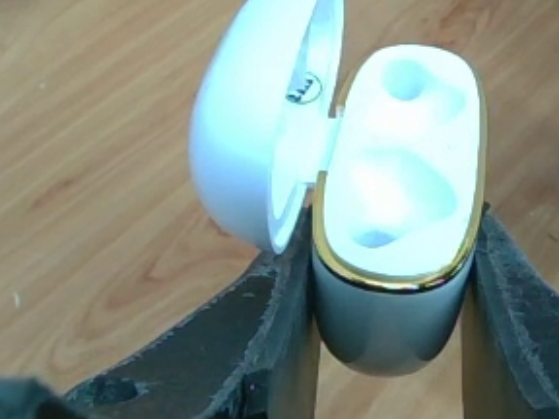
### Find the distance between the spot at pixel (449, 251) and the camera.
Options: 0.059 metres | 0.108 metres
0.108 metres

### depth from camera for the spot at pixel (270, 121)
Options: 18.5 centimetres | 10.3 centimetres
10.3 centimetres

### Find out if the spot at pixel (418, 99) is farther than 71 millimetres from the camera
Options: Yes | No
Yes

